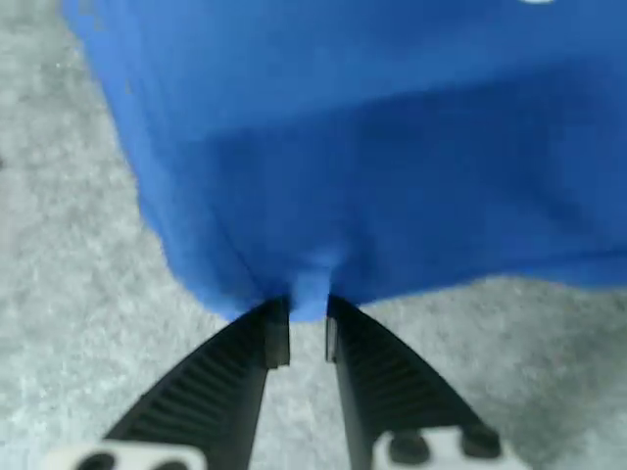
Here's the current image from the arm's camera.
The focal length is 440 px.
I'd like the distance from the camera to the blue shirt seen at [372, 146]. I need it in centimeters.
Approximately 13.0 centimeters

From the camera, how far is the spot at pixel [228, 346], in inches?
Approximately 4.3 inches

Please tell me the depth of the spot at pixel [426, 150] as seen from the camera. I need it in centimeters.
Approximately 12.9 centimeters

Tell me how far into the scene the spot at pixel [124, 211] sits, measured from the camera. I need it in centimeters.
Approximately 14.2 centimeters

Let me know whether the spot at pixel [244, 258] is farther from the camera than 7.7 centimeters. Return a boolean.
True

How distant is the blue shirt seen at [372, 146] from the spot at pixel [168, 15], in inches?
Approximately 2.5 inches

